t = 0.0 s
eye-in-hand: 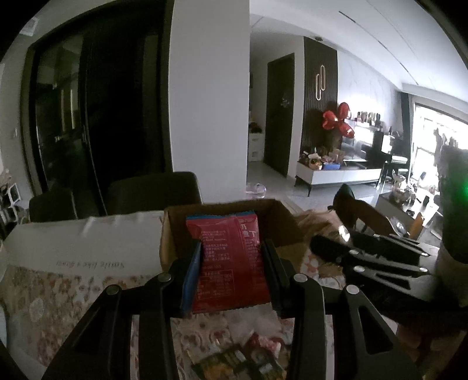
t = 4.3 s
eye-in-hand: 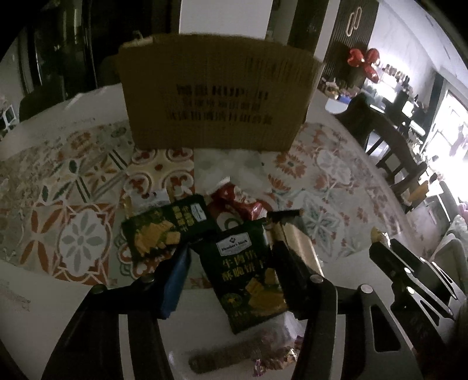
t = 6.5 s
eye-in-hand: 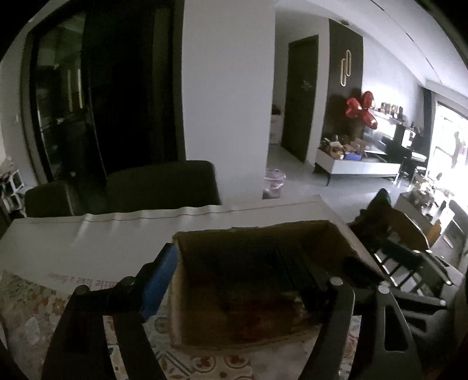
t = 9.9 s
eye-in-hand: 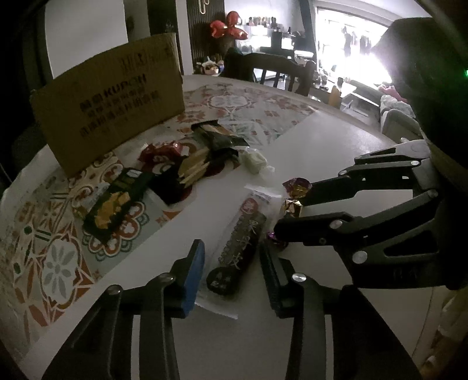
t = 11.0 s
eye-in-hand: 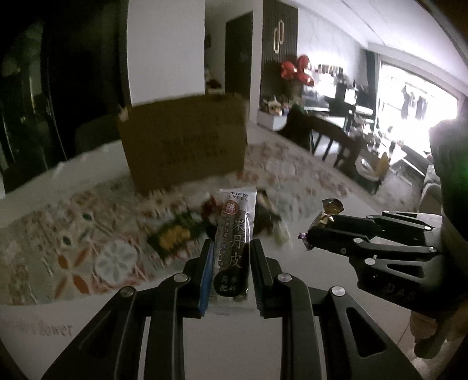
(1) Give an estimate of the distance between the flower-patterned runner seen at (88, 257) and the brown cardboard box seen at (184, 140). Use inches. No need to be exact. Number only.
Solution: 10
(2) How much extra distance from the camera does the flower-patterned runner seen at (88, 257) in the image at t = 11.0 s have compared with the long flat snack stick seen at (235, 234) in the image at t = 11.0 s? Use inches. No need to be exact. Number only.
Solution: 3
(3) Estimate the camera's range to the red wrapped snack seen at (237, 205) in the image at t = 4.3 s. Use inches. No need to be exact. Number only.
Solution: 7
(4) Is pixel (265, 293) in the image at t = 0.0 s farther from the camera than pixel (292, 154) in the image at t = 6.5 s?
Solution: no
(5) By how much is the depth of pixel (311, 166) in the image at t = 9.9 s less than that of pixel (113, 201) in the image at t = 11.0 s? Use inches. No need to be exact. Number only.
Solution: 5
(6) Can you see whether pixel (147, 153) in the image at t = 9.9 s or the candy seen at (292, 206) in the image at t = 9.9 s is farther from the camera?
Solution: pixel (147, 153) in the image at t = 9.9 s
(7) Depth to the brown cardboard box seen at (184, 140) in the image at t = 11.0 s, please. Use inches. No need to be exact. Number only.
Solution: 11
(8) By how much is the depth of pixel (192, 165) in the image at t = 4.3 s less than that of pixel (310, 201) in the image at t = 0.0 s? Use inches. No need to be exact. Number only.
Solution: 77
